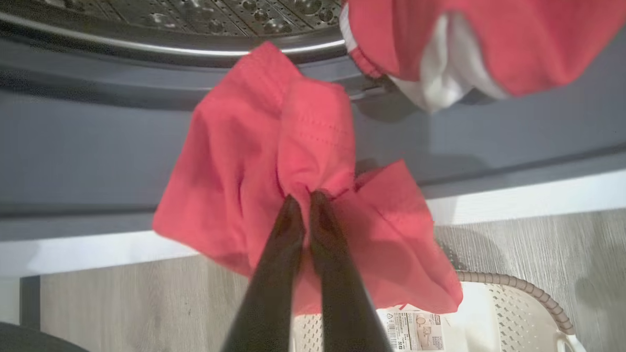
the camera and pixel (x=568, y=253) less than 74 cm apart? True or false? true
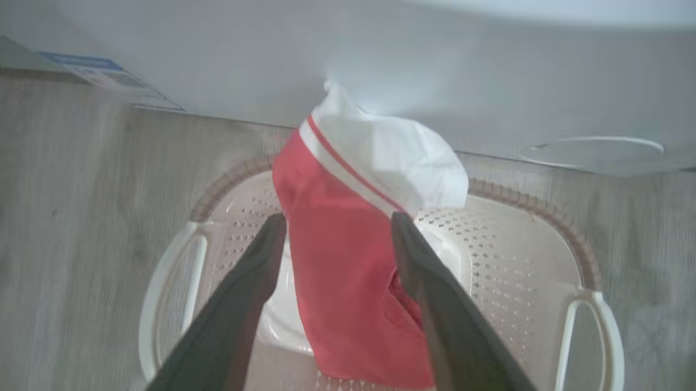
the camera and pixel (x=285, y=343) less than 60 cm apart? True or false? true
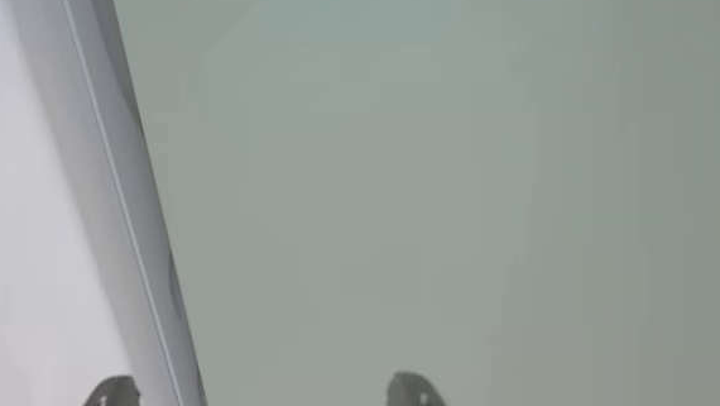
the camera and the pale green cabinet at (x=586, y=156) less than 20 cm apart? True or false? false
